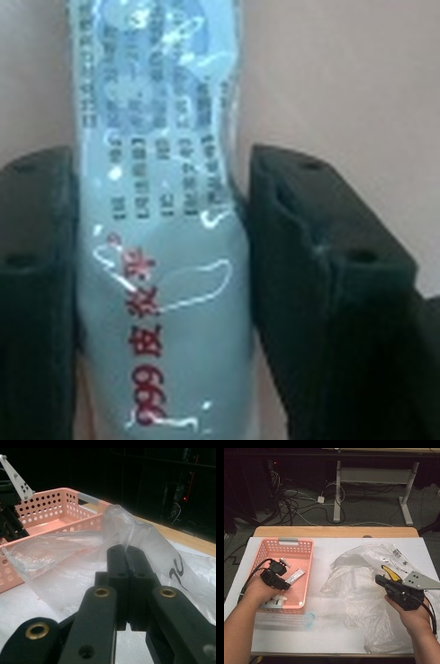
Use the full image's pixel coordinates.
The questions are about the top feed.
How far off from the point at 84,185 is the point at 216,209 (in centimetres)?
1.7

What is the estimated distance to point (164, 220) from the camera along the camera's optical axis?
95 mm

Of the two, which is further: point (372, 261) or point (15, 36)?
point (15, 36)

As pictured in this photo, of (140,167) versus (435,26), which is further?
(435,26)

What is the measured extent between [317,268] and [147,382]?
0.028 m

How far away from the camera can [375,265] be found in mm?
78

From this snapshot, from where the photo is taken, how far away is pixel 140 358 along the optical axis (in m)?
0.095

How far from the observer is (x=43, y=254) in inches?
3.07

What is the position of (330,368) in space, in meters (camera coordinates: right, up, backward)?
(0.011, -0.016, -0.081)

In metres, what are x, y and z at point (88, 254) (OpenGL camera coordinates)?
(-0.017, -0.004, -0.095)

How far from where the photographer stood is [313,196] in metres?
0.090

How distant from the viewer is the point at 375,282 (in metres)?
0.078

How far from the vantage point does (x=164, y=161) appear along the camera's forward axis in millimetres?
95

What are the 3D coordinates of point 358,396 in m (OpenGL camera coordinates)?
(0.015, -0.019, -0.083)

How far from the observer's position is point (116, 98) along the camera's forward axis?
9.4 cm

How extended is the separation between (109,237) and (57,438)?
0.026 meters

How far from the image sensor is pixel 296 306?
0.286 ft

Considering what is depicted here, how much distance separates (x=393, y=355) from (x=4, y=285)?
0.135 feet

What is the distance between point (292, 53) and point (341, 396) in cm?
5.5
